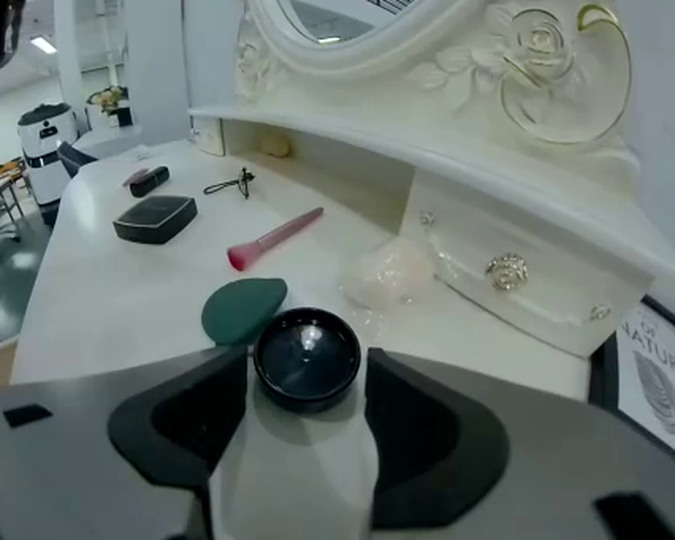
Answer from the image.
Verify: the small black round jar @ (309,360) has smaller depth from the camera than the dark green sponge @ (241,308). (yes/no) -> yes
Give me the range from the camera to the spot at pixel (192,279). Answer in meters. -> The depth is 0.157m.
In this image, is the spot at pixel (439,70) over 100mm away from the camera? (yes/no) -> yes
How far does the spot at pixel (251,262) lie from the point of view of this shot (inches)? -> 6.8in from the camera.
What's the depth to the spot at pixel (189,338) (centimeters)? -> Roughly 12.3cm from the viewpoint.
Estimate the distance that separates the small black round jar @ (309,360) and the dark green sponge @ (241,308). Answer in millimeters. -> It's about 54mm.
